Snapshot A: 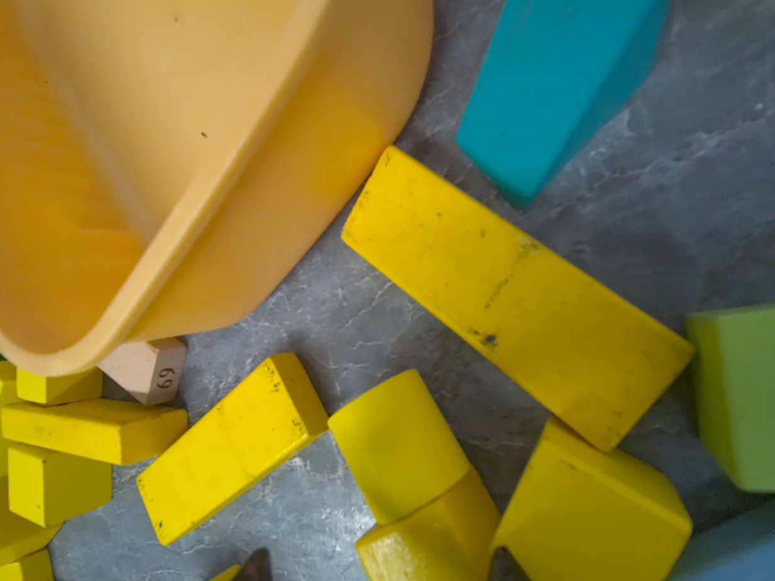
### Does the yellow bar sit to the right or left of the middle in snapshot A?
left

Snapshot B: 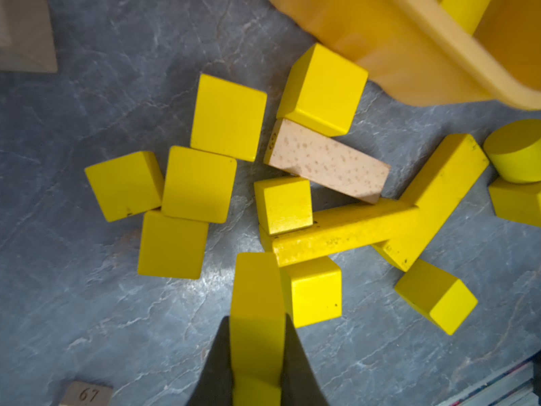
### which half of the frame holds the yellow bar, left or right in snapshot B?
right

